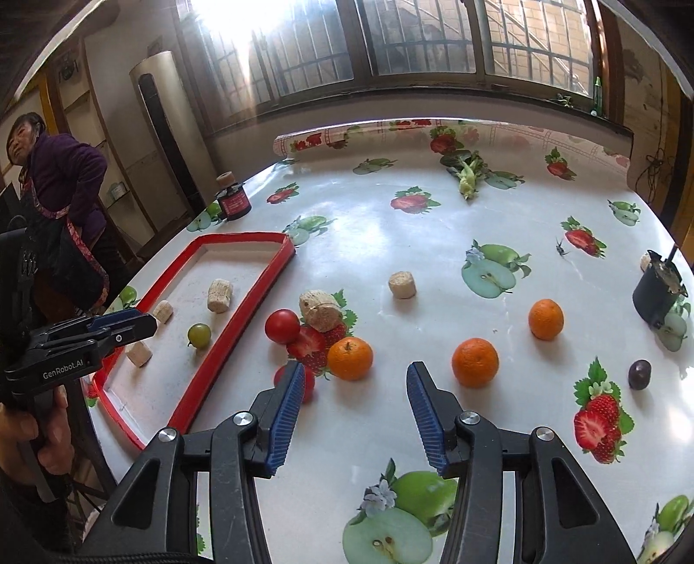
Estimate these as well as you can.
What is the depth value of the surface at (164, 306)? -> The depth is 29.7 centimeters.
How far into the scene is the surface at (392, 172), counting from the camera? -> The depth is 47.8 centimeters.
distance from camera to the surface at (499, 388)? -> 17.8 centimeters from the camera.
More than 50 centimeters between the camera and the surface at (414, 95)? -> Yes
